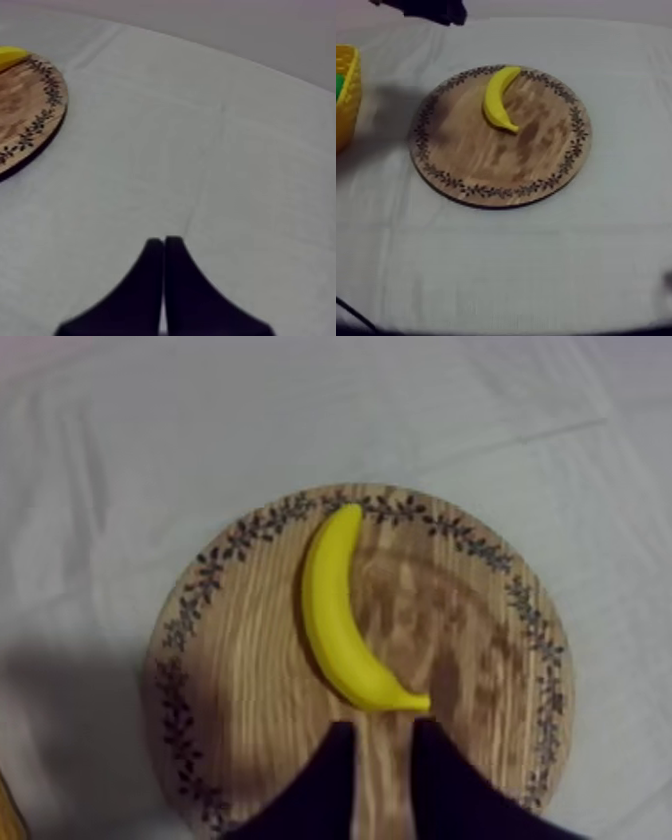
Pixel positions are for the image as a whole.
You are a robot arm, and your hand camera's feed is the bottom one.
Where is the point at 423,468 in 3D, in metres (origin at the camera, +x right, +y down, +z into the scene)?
(0.073, -0.101, 0.430)

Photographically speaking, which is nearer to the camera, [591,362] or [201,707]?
[201,707]

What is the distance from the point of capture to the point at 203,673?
359 millimetres

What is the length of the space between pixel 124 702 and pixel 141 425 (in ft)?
0.753

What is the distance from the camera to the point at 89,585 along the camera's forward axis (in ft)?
1.217

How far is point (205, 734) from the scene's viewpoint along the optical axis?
0.350 metres

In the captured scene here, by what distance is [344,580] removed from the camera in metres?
0.369

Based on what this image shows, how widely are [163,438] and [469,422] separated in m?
0.273

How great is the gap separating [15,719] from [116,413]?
267 mm

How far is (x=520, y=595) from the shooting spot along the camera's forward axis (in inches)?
15.49

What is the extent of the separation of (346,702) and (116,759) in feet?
0.578

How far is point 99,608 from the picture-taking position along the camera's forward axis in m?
0.368

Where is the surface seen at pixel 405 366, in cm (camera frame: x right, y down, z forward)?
(6.4, -21.0, 45.9)

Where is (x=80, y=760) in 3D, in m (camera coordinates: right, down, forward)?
(-0.190, 0.126, 0.336)

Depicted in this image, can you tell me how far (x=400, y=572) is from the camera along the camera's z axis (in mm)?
396

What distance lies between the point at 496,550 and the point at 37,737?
390 millimetres

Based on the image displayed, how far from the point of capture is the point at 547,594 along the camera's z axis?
0.408 metres

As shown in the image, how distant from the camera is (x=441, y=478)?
16.90 inches

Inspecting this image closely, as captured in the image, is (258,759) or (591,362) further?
(591,362)

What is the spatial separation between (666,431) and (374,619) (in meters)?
0.404
